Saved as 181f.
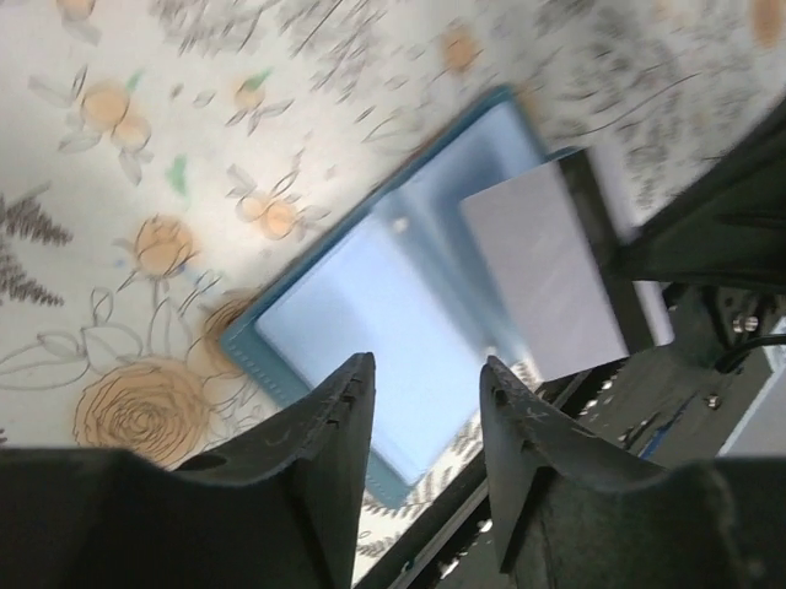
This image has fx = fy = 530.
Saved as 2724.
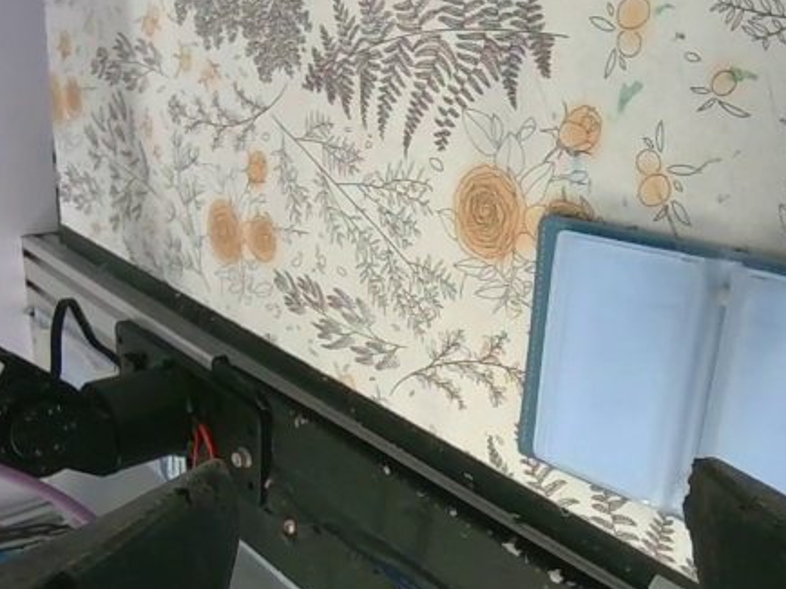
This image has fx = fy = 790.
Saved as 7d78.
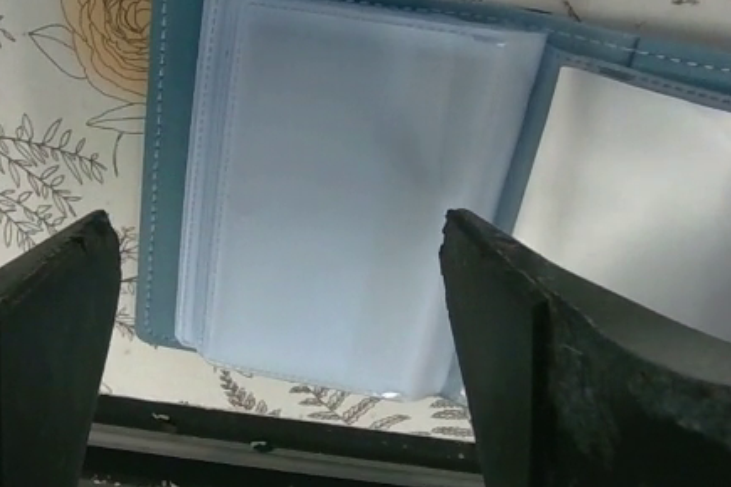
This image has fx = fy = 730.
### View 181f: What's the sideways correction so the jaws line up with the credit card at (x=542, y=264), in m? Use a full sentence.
The sideways correction needed to align the end effector with the credit card at (x=542, y=264) is 0.042 m to the right.

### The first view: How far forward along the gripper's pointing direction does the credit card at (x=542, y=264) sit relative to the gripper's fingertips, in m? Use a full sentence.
The approach depth from the fingertips to the credit card at (x=542, y=264) is about 0.052 m.

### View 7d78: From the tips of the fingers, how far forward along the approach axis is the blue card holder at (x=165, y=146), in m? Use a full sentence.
Only counting the approach direction, the blue card holder at (x=165, y=146) is forward of the fingertip plane by 0.025 m.

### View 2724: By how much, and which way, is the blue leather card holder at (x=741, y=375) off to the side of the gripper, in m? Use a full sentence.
Compared with the fingertips, the blue leather card holder at (x=741, y=375) sits off to the side by 0.091 m to the right.

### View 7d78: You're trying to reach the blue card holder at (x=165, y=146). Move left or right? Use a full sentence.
Aligning the TCP with the blue card holder at (x=165, y=146) requires a shift to the left.

